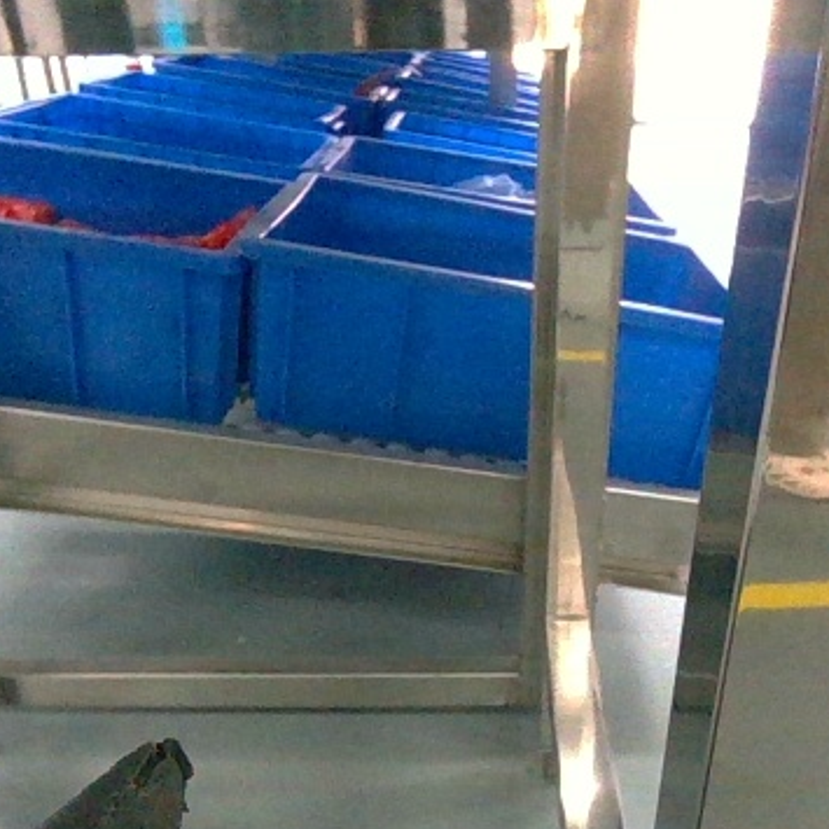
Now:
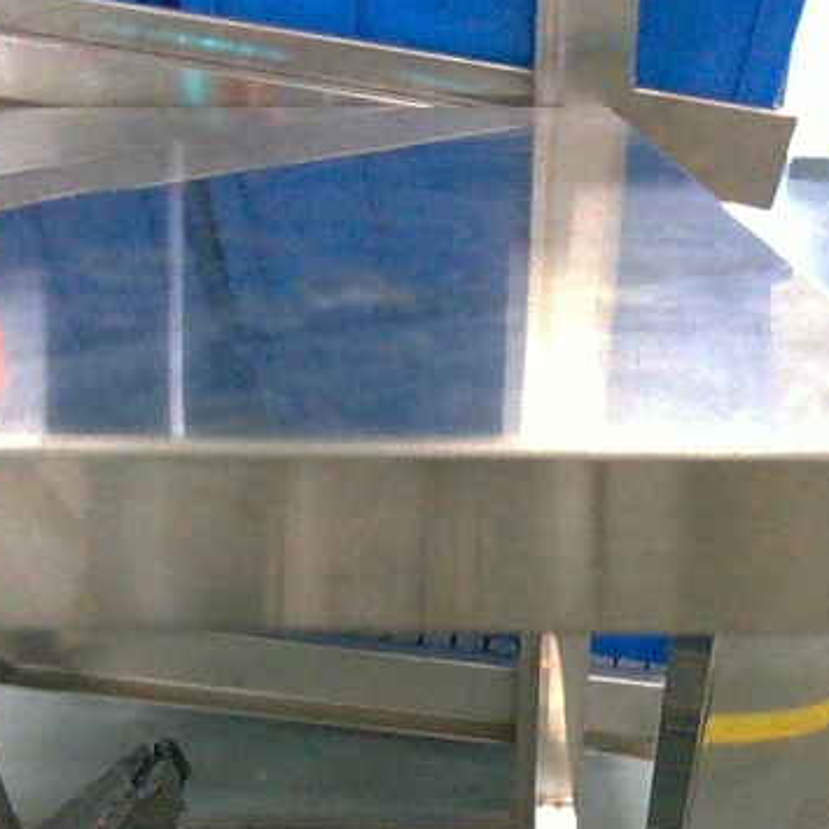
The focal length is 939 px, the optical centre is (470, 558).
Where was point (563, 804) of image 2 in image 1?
[580, 620]
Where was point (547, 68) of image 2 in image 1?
out of view
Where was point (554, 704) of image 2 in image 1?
[570, 489]
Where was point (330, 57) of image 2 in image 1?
out of view
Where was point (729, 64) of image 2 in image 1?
out of view
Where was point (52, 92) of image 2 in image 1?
out of view
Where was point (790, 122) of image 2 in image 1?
out of view
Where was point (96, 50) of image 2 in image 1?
out of view
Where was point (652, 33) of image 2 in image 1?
out of view
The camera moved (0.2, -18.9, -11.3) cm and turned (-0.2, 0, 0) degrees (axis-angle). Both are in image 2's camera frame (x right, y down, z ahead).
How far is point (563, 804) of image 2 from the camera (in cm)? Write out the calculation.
Match in image 1: (580, 620)
Lens distortion: small
With the camera's turn undone = (580, 620) rotated by (0.2, 0, 0) degrees = (580, 617)
Shift in y = 617 − 804 = -187 px
Pixels from centre = 617 − 558 = 59 px
Depth = (focal length × move down − pixels from centre × move ahead) ÷ shift = (939 × (-18.9) − 59 × (-11.3)) ÷ (-187) = (-17747.1 − (-666.7)) ÷ (-187) = -17080.4 ÷ (-187) = 91.3 cm
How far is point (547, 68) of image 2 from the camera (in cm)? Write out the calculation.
Match in image 1: out of view, so can't triangulate
Estimated depth ≈ 63.5 cm
